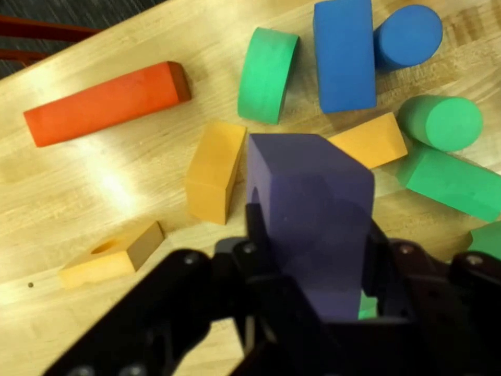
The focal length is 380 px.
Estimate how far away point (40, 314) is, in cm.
46.1
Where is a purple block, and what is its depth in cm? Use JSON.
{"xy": [309, 183], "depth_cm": 13.8}
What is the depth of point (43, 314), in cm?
46.0
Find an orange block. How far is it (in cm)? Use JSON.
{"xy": [151, 89], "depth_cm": 33.4}
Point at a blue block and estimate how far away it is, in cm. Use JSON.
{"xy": [342, 16], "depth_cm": 26.0}
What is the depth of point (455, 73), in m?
0.32
